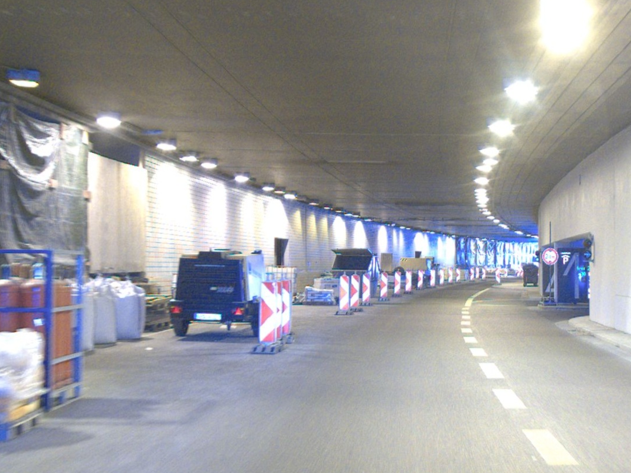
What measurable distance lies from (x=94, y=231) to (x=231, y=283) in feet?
12.6

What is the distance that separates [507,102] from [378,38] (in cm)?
531

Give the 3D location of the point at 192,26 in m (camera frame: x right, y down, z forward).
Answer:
(-1.57, -2.59, 12.59)

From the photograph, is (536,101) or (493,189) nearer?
(536,101)

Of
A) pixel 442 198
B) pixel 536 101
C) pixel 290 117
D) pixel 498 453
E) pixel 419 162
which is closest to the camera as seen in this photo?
pixel 498 453

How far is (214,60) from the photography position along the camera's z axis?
47.8 feet

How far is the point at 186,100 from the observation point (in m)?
18.2

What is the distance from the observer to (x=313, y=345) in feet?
59.5

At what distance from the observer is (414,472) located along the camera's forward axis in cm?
700

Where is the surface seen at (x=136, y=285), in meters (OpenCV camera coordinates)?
(-4.39, 1.15, 23.95)

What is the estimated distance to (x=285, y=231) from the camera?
43.3m

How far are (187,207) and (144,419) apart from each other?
1961 cm

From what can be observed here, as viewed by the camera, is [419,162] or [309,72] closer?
[309,72]

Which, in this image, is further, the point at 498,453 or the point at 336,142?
the point at 336,142

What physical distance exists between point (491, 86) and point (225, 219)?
18.6 m

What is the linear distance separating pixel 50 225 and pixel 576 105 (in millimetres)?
10414

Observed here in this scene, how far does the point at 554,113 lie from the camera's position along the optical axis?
1855 centimetres

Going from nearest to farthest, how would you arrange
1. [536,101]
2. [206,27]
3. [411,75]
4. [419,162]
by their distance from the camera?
[206,27]
[411,75]
[536,101]
[419,162]

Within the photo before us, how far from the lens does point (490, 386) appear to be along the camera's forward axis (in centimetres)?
1201

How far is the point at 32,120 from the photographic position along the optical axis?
60.0ft

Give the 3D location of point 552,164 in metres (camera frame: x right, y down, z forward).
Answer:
(7.13, -2.07, 27.99)

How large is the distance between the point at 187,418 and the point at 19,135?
32.0 feet

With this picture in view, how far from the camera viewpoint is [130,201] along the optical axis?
77.7ft
